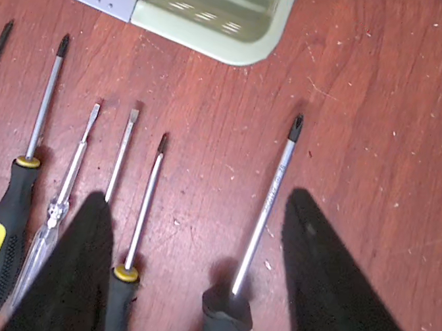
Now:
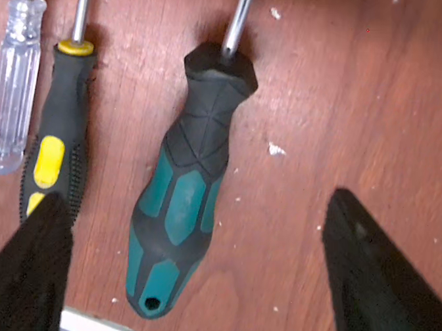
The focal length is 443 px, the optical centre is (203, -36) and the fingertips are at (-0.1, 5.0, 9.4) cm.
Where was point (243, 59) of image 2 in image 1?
[243, 303]
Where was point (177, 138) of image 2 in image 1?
out of view
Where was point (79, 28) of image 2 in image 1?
[130, 258]
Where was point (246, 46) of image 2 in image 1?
[246, 290]
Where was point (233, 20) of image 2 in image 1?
[239, 271]
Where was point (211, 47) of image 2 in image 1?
[221, 290]
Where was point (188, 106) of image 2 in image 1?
out of view
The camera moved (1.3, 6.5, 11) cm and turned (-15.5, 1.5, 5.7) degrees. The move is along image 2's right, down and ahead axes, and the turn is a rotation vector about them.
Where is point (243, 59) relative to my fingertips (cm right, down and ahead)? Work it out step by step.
Match in image 1: (243, 303)
Lens distortion: small, but non-square pixels can throw off triangulation
Estimated depth ~ 17.0 cm
Right of the camera ~ 1.5 cm
Down from the camera ~ 3.4 cm
Offset = (right, down, depth) - fingertips = (1.5, 3.4, 17.0) - (-0.1, 5.0, 9.4) = (1.6, -1.6, 7.6) cm
If I closed now, would that point be between the fingertips? no
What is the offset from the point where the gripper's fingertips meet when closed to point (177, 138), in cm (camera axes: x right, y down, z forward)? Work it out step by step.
Match in image 1: out of view, so can't triangulate
Estimated depth ~ 16.8 cm
Right of the camera ~ -1.0 cm
Down from the camera ~ 6.2 cm
Offset = (right, down, depth) - fingertips = (-1.0, 6.2, 16.8) - (-0.1, 5.0, 9.4) = (-0.9, 1.2, 7.4) cm
If I closed now, would that point be between the fingertips? no
